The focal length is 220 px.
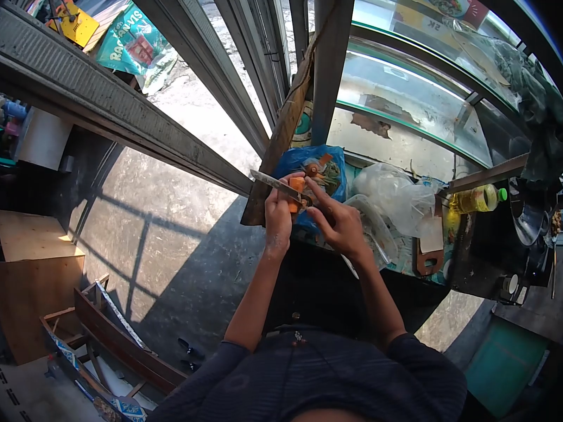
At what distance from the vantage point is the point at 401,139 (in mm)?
588

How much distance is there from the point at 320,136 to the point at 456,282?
2.322ft

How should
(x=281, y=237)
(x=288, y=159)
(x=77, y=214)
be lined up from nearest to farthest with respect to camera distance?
(x=281, y=237) → (x=288, y=159) → (x=77, y=214)

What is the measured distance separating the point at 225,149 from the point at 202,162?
137.7 centimetres

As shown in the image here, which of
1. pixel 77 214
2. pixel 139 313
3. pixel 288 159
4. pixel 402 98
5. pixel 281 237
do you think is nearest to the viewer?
pixel 281 237

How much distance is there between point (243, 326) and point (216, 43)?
423 mm

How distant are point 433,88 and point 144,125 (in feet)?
2.252

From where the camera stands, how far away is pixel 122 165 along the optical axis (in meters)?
1.589

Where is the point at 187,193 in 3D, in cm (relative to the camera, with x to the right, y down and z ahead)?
(-70.2, -13.3, 151.7)

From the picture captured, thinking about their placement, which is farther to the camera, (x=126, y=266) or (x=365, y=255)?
(x=126, y=266)

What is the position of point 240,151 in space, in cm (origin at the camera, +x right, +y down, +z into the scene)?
(-28.8, -42.7, 149.1)

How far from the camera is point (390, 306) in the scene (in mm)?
336

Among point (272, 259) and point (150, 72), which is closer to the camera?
point (272, 259)

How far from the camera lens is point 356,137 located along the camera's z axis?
1.944ft

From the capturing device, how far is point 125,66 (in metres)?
1.195

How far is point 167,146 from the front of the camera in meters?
0.162

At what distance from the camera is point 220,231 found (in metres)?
1.487

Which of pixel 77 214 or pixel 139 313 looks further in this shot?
pixel 77 214

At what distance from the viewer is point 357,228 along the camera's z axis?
1.133 ft

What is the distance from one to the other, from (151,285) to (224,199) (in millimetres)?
1010

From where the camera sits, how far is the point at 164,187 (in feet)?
4.998

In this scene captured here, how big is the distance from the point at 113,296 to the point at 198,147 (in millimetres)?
2317

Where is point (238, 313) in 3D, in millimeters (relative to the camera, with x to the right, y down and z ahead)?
(-73, 179, 341)
